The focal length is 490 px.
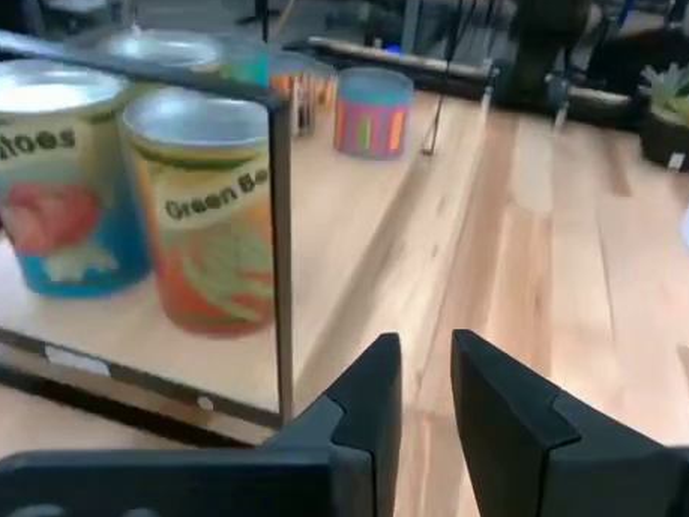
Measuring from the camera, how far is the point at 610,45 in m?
2.10

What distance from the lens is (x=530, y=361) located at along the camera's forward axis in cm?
29.9

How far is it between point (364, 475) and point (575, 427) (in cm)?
3.2

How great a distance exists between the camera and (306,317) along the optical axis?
0.25m

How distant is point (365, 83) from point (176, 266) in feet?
0.82

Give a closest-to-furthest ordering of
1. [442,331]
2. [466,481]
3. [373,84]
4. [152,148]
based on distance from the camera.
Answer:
[152,148]
[466,481]
[442,331]
[373,84]

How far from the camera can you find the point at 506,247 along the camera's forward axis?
1.315ft

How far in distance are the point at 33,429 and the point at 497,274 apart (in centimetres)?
30.7

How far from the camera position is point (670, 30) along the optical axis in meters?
1.95

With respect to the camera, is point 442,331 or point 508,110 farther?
point 508,110

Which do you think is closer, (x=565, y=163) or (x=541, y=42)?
(x=565, y=163)

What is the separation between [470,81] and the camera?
730 mm

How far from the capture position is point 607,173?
543mm

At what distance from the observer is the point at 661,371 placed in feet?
0.98

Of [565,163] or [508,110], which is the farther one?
[508,110]

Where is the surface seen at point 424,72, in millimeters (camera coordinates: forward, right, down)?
(754, 125, -288)

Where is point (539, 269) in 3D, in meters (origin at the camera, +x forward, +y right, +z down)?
(0.378, 0.156, 0.009)

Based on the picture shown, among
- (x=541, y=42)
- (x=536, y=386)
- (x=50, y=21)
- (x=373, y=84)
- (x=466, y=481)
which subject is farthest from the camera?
(x=50, y=21)

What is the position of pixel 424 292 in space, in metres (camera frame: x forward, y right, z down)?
(0.347, 0.058, 0.024)

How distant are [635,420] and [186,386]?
0.804 feet

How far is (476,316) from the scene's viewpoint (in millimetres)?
330
